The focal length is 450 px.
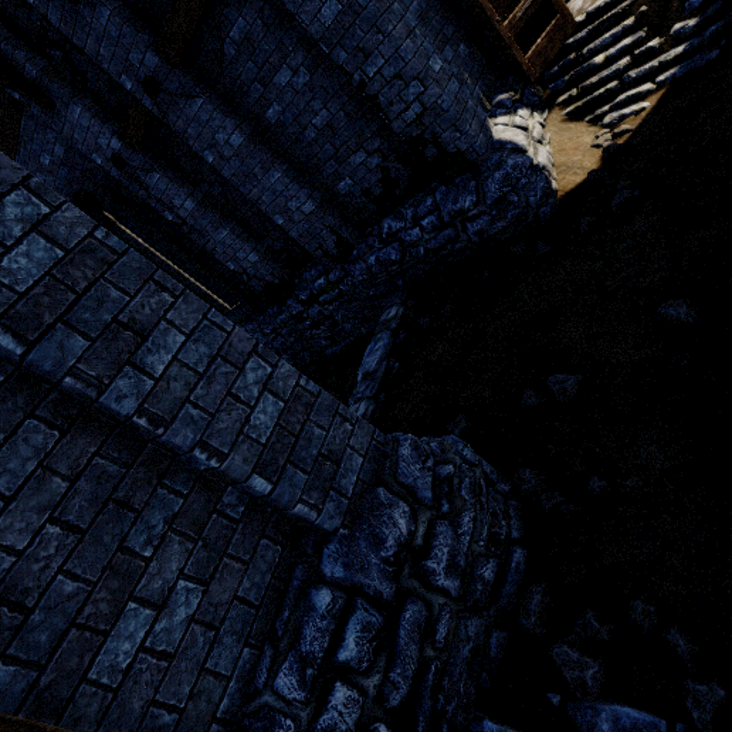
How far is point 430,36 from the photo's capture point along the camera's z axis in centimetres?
646

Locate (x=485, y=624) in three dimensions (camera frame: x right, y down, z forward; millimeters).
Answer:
(835, 1785, 3185)

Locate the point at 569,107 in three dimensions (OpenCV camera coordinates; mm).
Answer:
(3291, -4184, 7052)

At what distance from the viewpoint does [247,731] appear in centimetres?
262

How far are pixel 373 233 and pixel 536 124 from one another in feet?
10.0

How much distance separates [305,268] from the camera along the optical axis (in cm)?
938

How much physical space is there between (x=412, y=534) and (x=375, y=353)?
4.21 m

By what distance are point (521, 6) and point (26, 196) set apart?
291 inches

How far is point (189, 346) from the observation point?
2748 mm

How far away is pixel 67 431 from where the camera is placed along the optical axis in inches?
99.0

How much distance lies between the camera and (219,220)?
8.80 metres

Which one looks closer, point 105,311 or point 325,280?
point 105,311

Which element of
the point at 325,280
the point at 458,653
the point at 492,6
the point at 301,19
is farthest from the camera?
the point at 325,280

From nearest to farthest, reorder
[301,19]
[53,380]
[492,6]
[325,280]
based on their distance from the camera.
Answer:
[53,380] → [301,19] → [492,6] → [325,280]

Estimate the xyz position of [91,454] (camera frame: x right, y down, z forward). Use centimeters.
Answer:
(-150, 48, 256)

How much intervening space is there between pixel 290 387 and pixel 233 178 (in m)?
6.01

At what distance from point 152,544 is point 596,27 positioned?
29.9 feet

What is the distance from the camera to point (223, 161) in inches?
297

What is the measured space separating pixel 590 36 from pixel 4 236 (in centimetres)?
856

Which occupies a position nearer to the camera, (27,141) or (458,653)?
(458,653)

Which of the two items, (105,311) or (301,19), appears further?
(301,19)

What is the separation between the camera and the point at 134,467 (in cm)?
267

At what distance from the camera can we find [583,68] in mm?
6930
